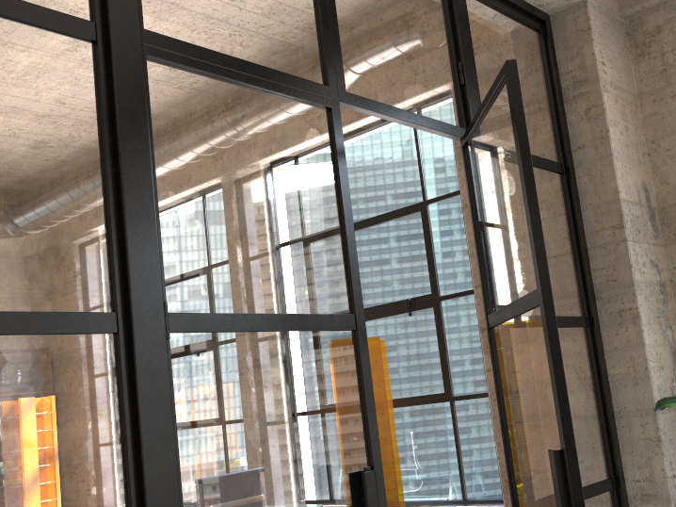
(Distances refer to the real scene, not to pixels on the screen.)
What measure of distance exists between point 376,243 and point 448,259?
1.99ft

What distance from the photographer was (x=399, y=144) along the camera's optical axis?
5517mm

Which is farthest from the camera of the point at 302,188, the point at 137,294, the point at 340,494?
the point at 302,188

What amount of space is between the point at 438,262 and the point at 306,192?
269cm

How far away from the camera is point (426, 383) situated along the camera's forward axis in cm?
525

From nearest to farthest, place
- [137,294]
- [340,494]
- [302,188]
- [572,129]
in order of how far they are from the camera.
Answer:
[137,294], [340,494], [302,188], [572,129]

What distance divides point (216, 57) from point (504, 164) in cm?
103

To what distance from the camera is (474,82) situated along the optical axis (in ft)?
11.6

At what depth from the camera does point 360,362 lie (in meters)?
2.67

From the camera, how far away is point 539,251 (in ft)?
8.35

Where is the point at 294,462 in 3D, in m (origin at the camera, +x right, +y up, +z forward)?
(-0.13, -0.60, 2.39)

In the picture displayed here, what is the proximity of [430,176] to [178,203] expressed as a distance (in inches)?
127

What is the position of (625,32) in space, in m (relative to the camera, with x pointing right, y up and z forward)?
(1.53, 1.17, 4.42)

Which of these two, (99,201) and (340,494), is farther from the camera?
(340,494)

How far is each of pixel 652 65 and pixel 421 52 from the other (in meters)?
1.63

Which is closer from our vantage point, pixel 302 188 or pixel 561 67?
pixel 302 188

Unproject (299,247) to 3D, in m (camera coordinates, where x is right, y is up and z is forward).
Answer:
(-0.12, 0.02, 2.59)

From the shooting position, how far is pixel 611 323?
3.91m

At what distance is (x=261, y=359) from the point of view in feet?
7.80

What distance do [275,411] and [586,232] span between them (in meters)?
2.23

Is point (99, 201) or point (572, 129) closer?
point (99, 201)

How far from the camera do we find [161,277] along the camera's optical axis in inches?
84.3

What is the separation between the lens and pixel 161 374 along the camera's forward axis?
208cm
